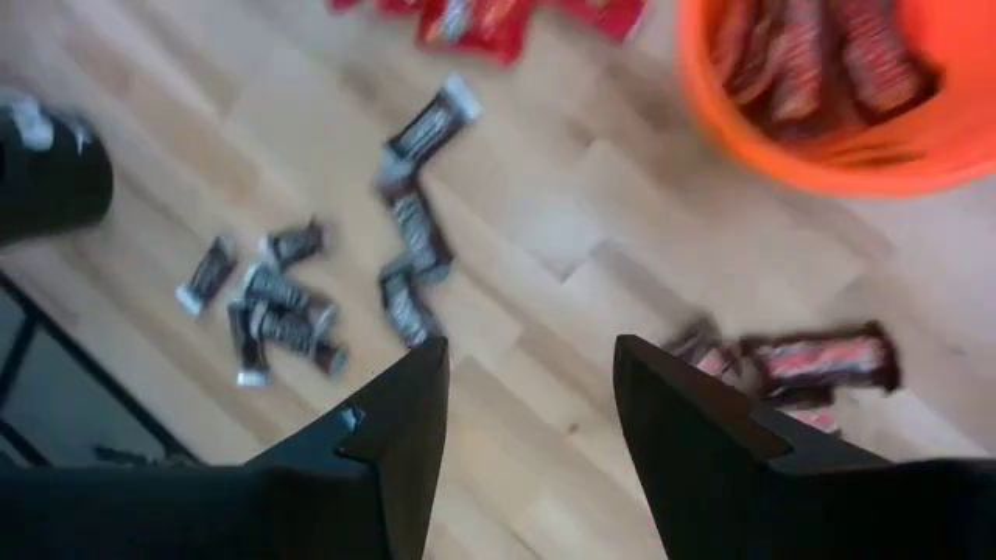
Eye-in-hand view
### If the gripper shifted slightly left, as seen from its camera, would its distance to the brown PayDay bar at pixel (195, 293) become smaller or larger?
Smaller

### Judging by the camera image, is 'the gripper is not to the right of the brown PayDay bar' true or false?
False

